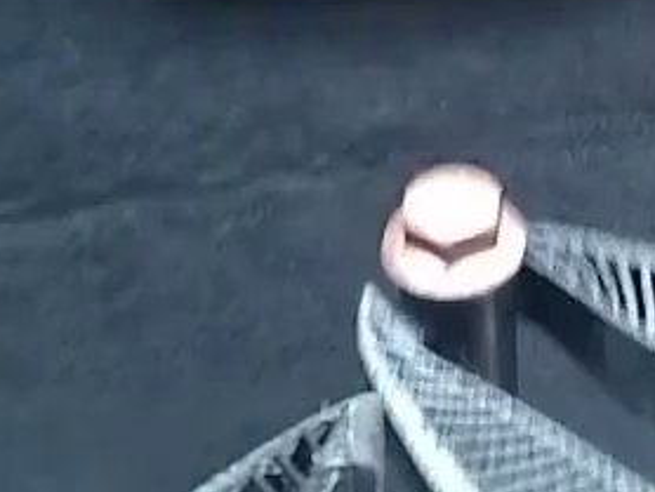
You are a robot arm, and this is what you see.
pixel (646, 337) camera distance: 132 millimetres
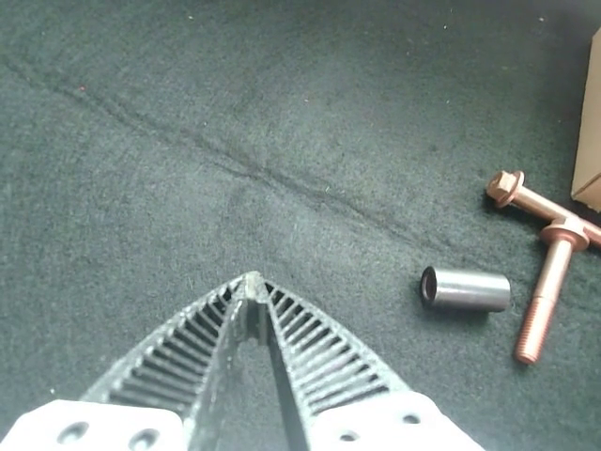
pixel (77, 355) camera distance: 163 millimetres
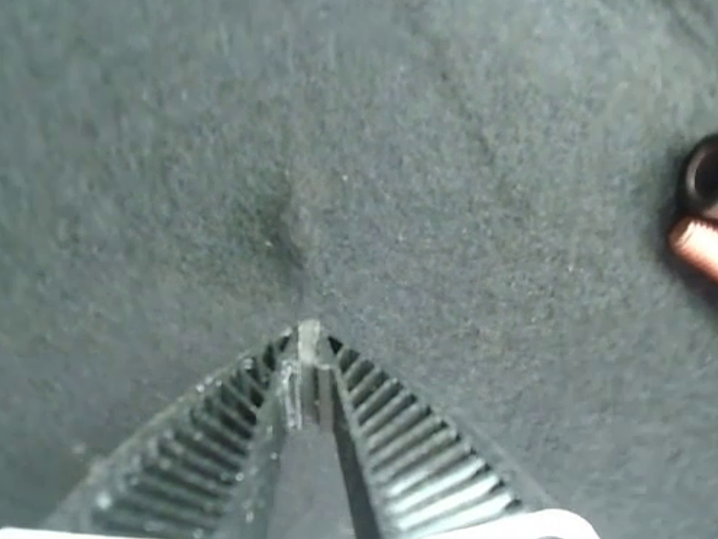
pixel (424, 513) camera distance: 83 millimetres
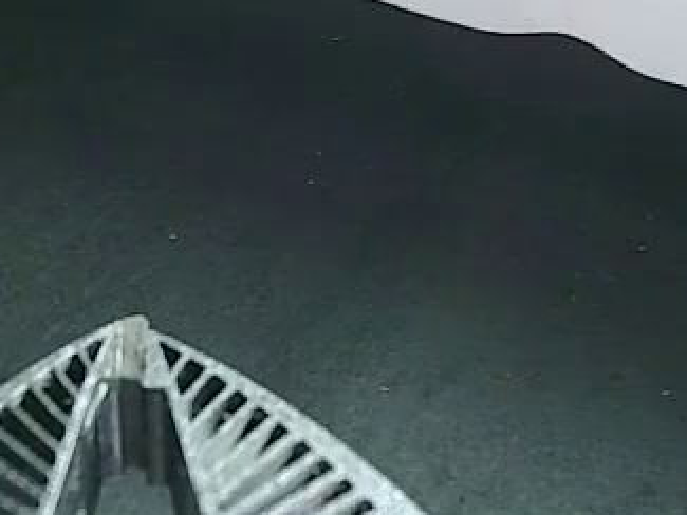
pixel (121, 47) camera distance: 407 millimetres
